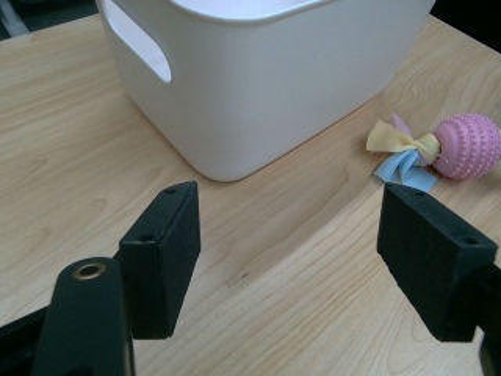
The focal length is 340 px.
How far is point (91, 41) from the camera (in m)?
0.367
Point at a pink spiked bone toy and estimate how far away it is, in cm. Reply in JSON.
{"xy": [467, 144], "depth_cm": 27.3}
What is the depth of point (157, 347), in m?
0.209
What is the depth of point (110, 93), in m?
0.325
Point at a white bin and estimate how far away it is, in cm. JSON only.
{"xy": [246, 72], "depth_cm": 18.3}
